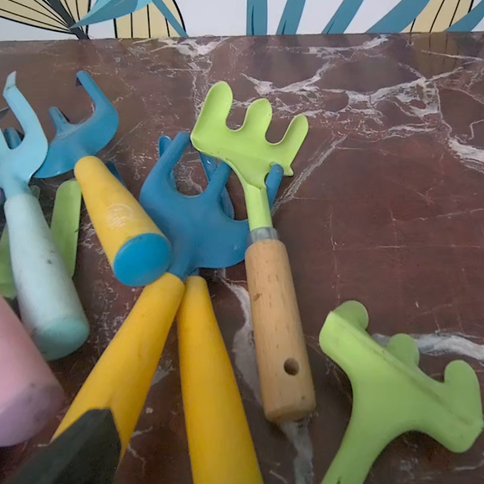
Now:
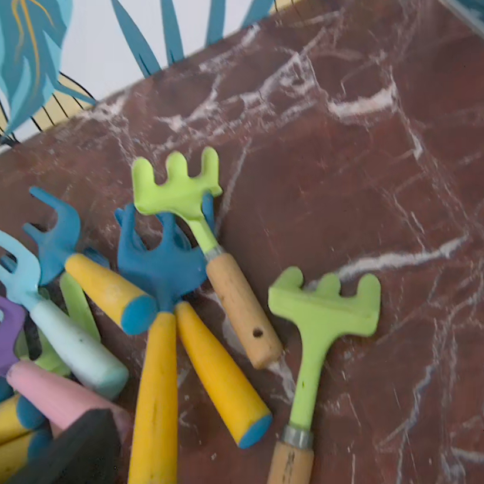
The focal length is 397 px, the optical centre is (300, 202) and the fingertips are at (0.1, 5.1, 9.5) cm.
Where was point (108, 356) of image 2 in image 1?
[73, 298]
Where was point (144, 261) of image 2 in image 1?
[172, 203]
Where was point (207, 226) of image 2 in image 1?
[266, 200]
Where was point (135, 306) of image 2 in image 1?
[144, 245]
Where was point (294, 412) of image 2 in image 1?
out of view
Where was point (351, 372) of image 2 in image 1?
out of view
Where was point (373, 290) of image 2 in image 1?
[471, 387]
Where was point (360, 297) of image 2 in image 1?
[453, 388]
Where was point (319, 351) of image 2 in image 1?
[376, 441]
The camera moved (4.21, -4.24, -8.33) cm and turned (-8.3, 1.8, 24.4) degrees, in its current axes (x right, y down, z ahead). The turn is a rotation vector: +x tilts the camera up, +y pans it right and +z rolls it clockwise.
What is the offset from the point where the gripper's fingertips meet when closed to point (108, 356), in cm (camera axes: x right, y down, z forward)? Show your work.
Same point in image 1: (73, 298)
Lens distortion: small, but non-square pixels can throw off triangulation
Depth ≈ 28.4 cm
Right of the camera ≈ -13.8 cm
Down from the camera ≈ 10.3 cm
Offset = (right, down, depth) - fingertips = (-13.8, 10.3, 28.4) - (0.1, 5.1, 9.5) = (-13.9, 5.2, 18.9) cm
Between the fingers? no
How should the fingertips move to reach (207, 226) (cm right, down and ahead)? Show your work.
Same point in image 1: (266, 200)
Lens distortion: small
With the camera's turn undone = (266, 200) rotated by (8.3, -1.8, -24.4) degrees = (243, 161)
Shift in y = 161 - 226 = -65 px
Pixels from centre = 161 - 202 = -41 px
Depth = (focal length * move down - pixels from centre * move ahead) / shift = (397 * (-4.24) - (-41) * (-8.33)) / (-65) = (-1683.28 - 341.53) / (-65) = -2024.81 / (-65) = 31.2 cm
Right of the camera = (x - centre x) * depth / focal length = (207 - 300) * 31.2 / 397 = -7.3 cm
Down from the camera = (y - centre y) * depth / focal length = (226 - 202) * 31.2 / 397 = 1.9 cm
Offset = (right, down, depth) - fingertips = (-7.3, 1.9, 31.2) - (0.1, 5.1, 9.5) = (-7.4, -3.2, 21.7) cm
Between the fingers? no
